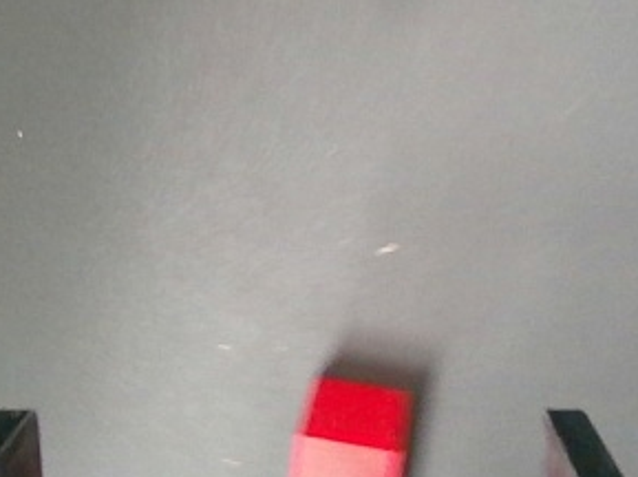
So how far away from us is the red cube seen at column 358, row 453 in this picture?
=> 29.8cm
does point column 575, row 447 sit closer to the lens than point column 65, row 350 does
=> yep
How far is point column 413, row 87 beyond point column 592, row 433 as seen from the camera?
=> 14.1cm
Quick one: depth of point column 497, row 162?
=> 28.6cm
Where along the depth axis is point column 332, row 58, counting from the camera?
=> 28.1cm
I'd like the distance from the camera to point column 312, row 310.
=> 32.1cm
Q: distance between point column 312, row 310 and the red cube seen at column 358, row 453?
=> 5.4cm
